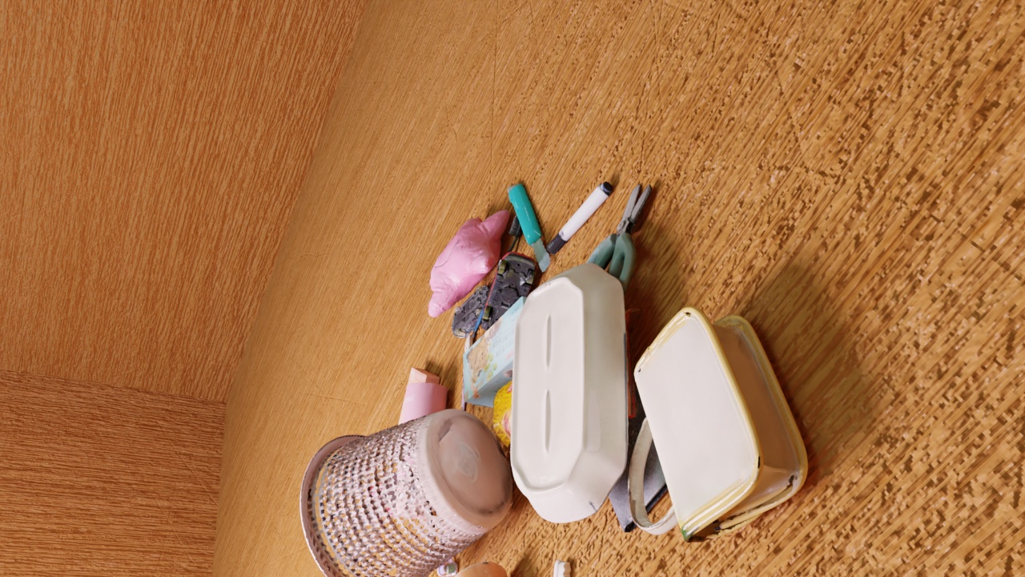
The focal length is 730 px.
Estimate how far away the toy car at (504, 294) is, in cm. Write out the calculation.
Edges: (510, 252), (486, 330)
True size ≈ 11.1 cm
Apparent size = sqrt((510 - 486)^2 + (330 - 252)^2) = 82 px
Depth = focal length * true size / apparent size = 730 * 11.1 / 82 = 98.8 cm
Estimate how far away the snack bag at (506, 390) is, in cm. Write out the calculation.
Edges: (493, 430), (629, 347)
True size ≈ 17.3 cm
Apparent size = sqrt((629 - 493)^2 + (430 - 347)^2) = 159 px
Depth = focal length * true size / apparent size = 730 * 17.3 / 159 = 79.4 cm
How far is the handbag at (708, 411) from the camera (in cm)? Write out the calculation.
Edges: (688, 307), (688, 540)
True size ≈ 19.5 cm
Apparent size = 540 - 307 = 233 px
Depth = focal length * true size / apparent size = 730 * 19.5 / 233 = 61.1 cm
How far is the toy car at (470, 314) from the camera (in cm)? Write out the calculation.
Edges: (478, 286), (461, 337)
True size ≈ 8.1 cm
Apparent size = sqrt((478 - 461)^2 + (337 - 286)^2) = 54 px
Depth = focal length * true size / apparent size = 730 * 8.1 / 54 = 109.5 cm
